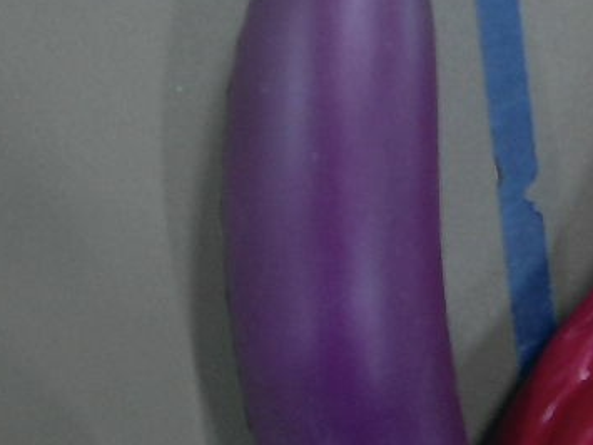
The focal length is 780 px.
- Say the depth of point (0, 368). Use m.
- Depth: 0.163m.
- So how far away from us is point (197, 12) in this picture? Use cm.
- I'd estimate 16.0cm.
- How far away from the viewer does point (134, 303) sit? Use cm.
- 16.5cm, roughly.
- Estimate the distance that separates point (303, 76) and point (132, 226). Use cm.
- It's about 5.1cm.
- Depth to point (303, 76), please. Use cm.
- I'd say 13.6cm.
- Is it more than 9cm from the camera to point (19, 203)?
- yes
